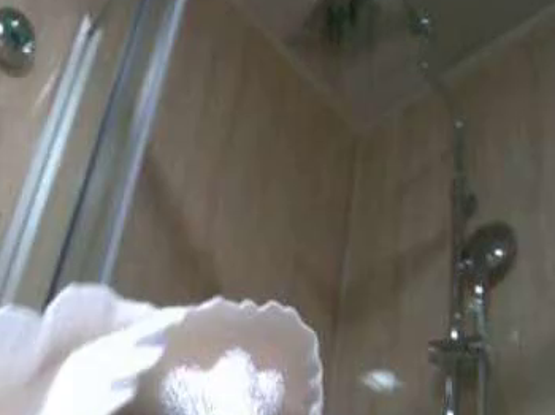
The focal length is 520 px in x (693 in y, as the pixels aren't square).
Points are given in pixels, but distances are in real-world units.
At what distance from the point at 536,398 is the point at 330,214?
0.645m

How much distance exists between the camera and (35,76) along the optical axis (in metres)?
1.005

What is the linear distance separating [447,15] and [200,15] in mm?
602

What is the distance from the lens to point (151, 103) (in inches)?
24.88

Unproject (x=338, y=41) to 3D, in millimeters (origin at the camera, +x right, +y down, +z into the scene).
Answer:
(157, -329, 1435)

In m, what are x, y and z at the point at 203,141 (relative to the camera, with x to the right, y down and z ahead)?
(-0.181, -0.121, 1.254)

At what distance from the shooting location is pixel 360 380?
1246mm

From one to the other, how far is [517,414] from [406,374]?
244 millimetres

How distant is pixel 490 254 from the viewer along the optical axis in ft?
3.750

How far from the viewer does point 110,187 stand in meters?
0.591

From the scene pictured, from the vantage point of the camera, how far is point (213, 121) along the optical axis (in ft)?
4.224

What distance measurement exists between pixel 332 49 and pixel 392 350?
2.054 ft

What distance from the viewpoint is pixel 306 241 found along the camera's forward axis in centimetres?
139.1

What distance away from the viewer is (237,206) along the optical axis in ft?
4.171
